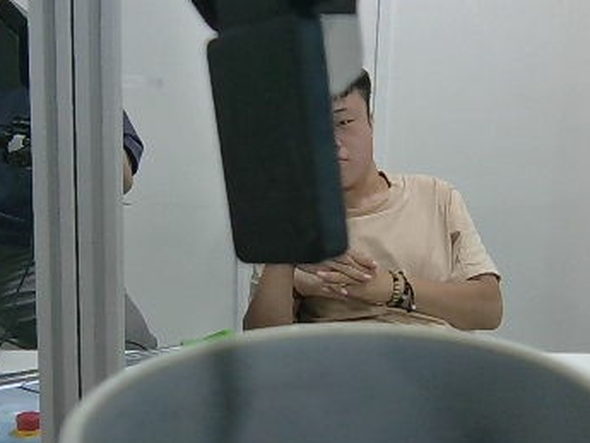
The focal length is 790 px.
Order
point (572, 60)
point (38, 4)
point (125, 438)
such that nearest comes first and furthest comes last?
point (125, 438) → point (38, 4) → point (572, 60)

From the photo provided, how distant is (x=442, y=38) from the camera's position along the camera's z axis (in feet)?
8.290

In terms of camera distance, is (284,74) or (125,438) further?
(284,74)

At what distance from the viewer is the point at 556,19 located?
254.8cm

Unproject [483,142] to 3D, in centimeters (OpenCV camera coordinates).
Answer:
(60.9, -25.4, 259.6)

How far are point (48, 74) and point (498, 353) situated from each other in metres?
0.478

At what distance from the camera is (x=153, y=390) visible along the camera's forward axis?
0.139 metres

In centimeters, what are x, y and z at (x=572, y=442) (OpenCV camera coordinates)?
(4.8, 3.8, 13.6)

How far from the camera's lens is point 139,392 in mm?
136

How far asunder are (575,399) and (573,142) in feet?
8.656

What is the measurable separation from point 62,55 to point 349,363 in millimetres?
458

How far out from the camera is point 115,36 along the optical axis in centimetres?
55.9

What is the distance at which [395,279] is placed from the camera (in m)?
1.610

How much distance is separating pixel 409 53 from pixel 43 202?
2.089 meters

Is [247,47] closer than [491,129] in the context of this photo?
Yes

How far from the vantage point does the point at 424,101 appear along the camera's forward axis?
2.554 m

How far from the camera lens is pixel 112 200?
574 mm

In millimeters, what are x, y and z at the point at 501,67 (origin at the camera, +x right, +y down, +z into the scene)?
(657, -487, 2562)

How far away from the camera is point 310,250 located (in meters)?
0.164

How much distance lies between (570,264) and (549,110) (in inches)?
20.53

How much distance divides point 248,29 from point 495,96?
8.300 feet

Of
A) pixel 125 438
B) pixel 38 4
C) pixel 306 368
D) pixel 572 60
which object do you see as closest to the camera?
pixel 125 438

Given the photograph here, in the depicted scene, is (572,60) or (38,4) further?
(572,60)
